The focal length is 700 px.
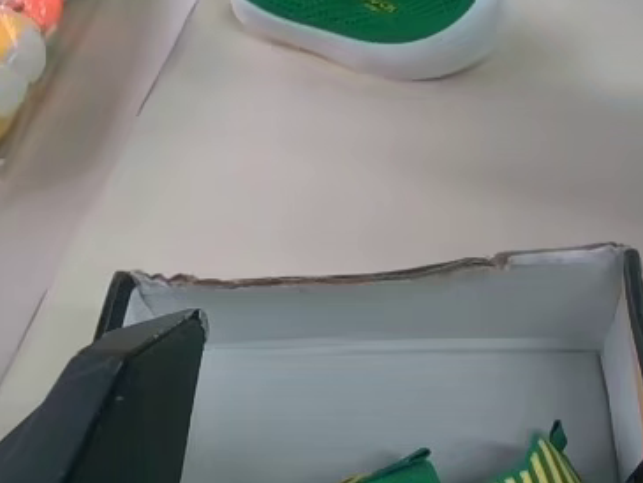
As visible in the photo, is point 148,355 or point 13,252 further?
point 13,252

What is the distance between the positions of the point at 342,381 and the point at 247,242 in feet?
0.28

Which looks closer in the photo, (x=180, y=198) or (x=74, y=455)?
(x=74, y=455)

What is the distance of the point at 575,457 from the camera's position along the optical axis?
224mm

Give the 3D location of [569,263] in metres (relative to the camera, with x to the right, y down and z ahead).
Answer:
(0.077, 0.007, 0.209)

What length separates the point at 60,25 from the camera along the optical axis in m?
0.41

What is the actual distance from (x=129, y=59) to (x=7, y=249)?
0.13m

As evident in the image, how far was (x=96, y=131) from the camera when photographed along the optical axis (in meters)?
0.36

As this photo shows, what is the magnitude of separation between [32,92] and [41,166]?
1.90 inches

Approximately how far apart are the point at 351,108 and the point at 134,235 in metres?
0.12

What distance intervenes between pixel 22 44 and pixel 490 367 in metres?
0.26

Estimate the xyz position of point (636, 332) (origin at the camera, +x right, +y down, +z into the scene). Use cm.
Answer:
(9.2, 2.6, 19.5)

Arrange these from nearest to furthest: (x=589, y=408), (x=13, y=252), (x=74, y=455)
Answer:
(x=74, y=455), (x=589, y=408), (x=13, y=252)

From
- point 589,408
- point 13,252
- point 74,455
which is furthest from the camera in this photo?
point 13,252

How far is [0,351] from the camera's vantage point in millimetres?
291

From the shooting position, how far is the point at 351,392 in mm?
249

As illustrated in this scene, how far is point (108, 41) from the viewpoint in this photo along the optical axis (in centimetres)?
39.9

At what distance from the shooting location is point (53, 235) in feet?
1.06

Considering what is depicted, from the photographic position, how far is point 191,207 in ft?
1.07

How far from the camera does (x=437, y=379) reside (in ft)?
0.81

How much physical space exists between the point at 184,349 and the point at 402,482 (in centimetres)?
13.0

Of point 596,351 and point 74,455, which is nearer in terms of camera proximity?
point 74,455

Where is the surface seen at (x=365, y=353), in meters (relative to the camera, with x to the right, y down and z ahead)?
(0.017, 0.042, 0.258)
